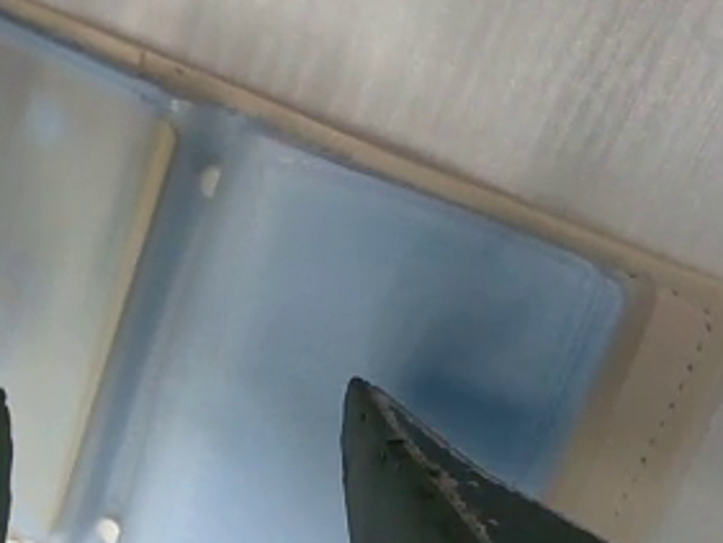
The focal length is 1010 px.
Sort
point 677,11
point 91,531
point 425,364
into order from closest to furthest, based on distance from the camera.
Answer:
point 677,11, point 425,364, point 91,531

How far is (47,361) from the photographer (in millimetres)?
187

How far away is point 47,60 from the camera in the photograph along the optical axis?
6.99 inches

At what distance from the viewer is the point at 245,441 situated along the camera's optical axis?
6.81 inches

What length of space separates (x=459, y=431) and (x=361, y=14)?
0.214ft

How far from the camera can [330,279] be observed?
16.2 cm

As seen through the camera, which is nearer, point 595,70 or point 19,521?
point 595,70

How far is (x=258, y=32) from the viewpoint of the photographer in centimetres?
16.3

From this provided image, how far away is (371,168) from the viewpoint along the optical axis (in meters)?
0.158

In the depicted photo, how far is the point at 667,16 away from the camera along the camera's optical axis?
139 mm

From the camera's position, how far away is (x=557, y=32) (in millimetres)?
144

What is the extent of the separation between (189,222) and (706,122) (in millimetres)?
81

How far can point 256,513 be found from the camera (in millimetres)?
175

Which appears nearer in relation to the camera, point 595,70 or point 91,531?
point 595,70

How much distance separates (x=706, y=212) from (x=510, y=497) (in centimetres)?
5.6

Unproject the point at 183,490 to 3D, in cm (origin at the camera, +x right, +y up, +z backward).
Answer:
(-3.2, -4.0, -18.0)

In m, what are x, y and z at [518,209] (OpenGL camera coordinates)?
(0.022, 0.009, -0.150)

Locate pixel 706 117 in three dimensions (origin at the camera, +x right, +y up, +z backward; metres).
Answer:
(0.044, 0.020, -0.139)

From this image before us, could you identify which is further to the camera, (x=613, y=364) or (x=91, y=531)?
(x=91, y=531)

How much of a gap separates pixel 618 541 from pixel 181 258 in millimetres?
81

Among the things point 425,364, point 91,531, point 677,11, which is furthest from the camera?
point 91,531

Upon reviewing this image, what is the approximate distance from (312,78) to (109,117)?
0.128 feet

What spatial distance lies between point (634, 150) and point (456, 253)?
0.028m
